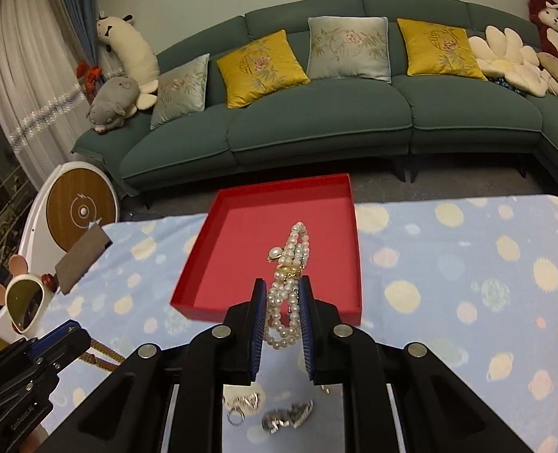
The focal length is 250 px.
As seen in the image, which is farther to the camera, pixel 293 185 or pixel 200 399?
pixel 293 185

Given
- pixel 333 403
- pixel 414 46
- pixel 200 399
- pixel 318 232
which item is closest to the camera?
pixel 200 399

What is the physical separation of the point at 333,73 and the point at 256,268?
1.051 meters

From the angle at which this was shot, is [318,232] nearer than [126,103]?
Yes

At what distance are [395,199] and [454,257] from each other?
27.36 inches

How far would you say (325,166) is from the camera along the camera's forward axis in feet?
3.885

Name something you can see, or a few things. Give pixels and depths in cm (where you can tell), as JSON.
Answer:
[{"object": "bench", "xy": [480, 281], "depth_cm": 23.6}, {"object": "red tray", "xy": [237, 241], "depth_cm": 41.2}, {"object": "pearl strand", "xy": [287, 277]}]

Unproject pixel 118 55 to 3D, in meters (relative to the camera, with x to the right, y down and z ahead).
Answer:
(-1.250, -1.310, 1.239)

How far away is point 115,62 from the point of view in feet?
4.331

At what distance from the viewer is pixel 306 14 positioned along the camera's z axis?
38.94 inches

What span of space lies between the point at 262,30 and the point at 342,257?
4.667ft

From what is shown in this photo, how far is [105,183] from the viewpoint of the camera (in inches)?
42.87

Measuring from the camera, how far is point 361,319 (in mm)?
264

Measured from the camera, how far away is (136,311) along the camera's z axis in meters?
0.356

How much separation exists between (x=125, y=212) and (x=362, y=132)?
1.421 meters

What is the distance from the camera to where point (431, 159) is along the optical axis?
39.85 inches

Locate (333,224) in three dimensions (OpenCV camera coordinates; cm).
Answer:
(8.6, -0.3, 38.3)

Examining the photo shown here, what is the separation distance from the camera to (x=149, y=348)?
0.212ft
